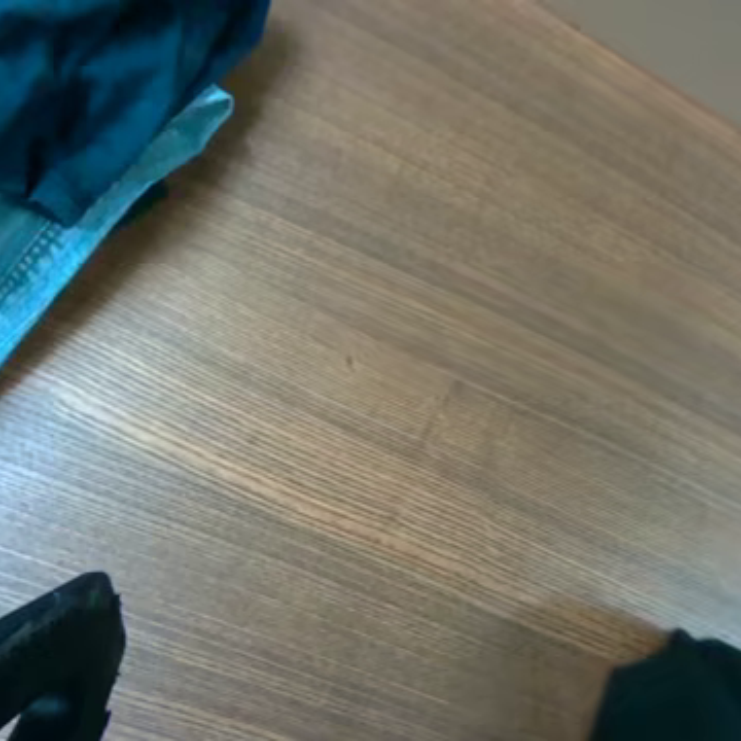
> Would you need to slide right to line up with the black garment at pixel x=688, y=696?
Yes.
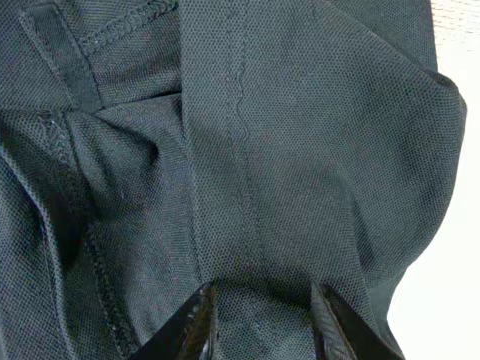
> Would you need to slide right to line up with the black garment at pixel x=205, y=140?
No.
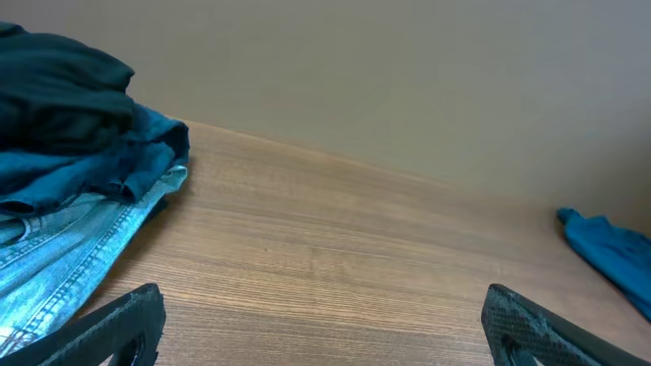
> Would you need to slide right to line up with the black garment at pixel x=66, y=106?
No.
